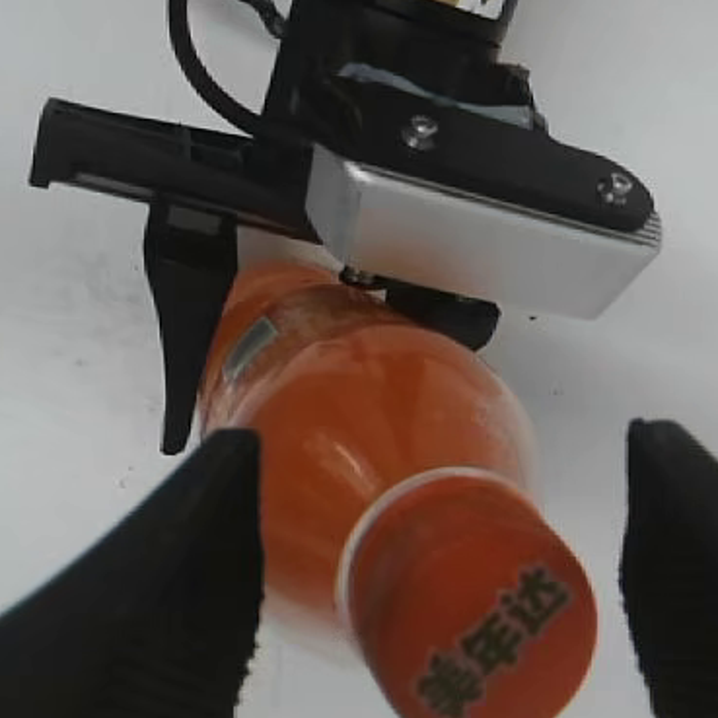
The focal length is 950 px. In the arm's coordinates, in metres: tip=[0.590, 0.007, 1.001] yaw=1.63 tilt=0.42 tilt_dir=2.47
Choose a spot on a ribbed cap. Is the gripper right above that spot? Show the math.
Ribbed cap: pixel (473, 613)
Spot straight below the gripper: (450, 498)
Gap right in the image ≈ -0.002 m
Gap up in the image ≈ -0.010 m
Image right, in the arm's axes = (cos(yaw), sin(yaw)) = (cos(1.63), sin(1.63)) = (-0.059, 0.998)
Image up, in the arm's axes = (-sin(yaw), cos(yaw)) = (-0.998, -0.059)
Move = gap right · image right + gap up · image up = -0.002 · (-0.059, 0.998) + (-0.010) · (-0.998, -0.059) = (0.010, -0.001) m
Target = tip + move = (0.590, 0.007) + (0.010, -0.001) = (0.600, 0.006) m
Distance to move = √(0.010² + (-0.001)²) = 0.010 m
Lined up (within 0.02 m)? 0.010 < 0.02, so yes
